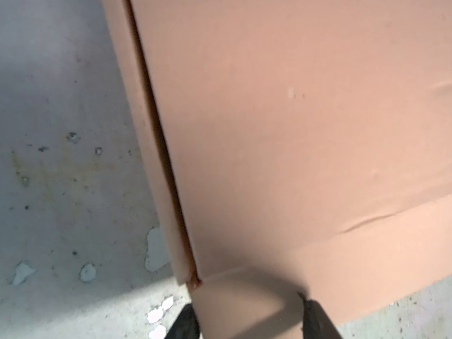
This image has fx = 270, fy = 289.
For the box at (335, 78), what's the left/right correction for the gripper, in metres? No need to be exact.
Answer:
right 0.03
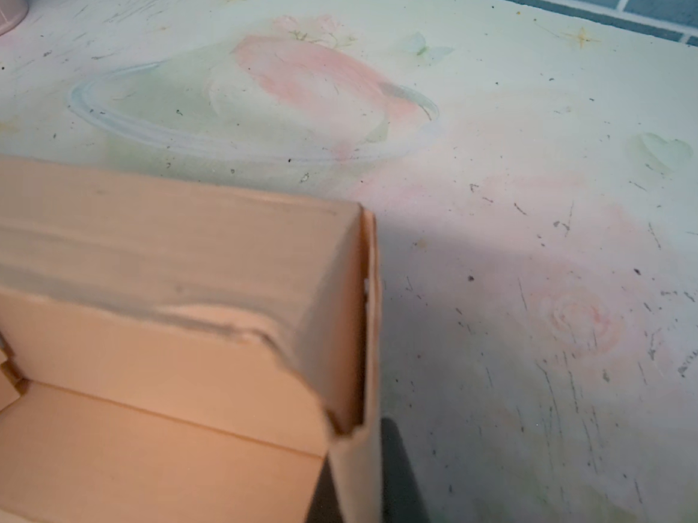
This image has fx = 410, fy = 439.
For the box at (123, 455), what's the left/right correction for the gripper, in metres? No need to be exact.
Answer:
left 0.10
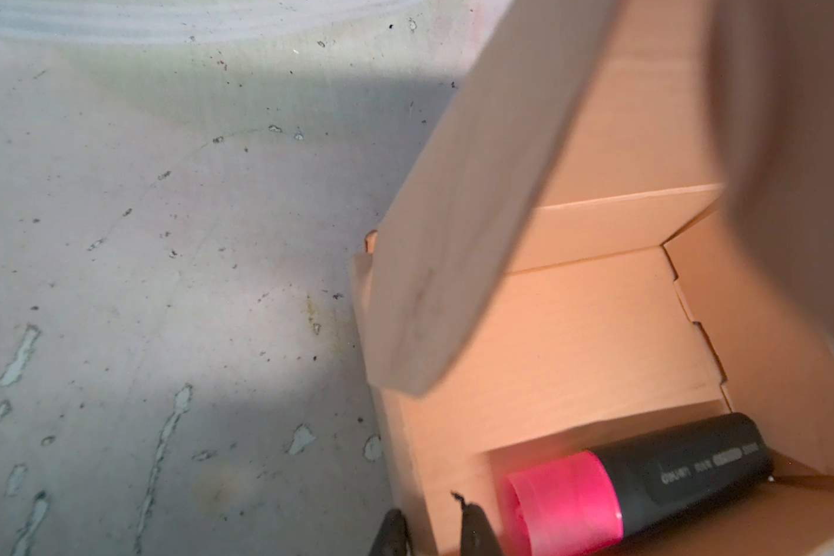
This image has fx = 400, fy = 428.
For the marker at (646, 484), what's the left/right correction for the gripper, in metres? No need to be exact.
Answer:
right 0.07
